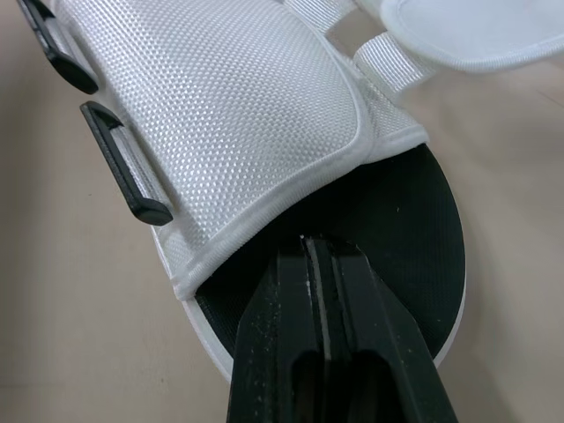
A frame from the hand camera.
- What's the distance to the spot at (297, 134) from the camera position? Give it in cm.
- 9.3 centimeters.
- Camera-to-spot at (353, 248) range? Give it in cm.
- 7.9 centimeters.
- how about the spot at (152, 209), is it farther than 20 centimeters from the camera
Answer yes or no.
- No.
- How far back from the lens is the spot at (452, 319)? Give it in cm.
- 10.5 centimeters.
- How far do you reckon the spot at (117, 115) is from the spot at (297, 134)? Give it in cm.
- 5.5 centimeters.
- Compute the depth of the spot at (117, 115) in camera coordinates. Give it in cm.
- 10.3 centimeters.
- dist the spot at (353, 248) to the spot at (452, 319)? Give it in cm.
- 5.1 centimeters.
- Can you tell how far the spot at (404, 244) is from the camera? Give it in cm.
- 11.0 centimeters.
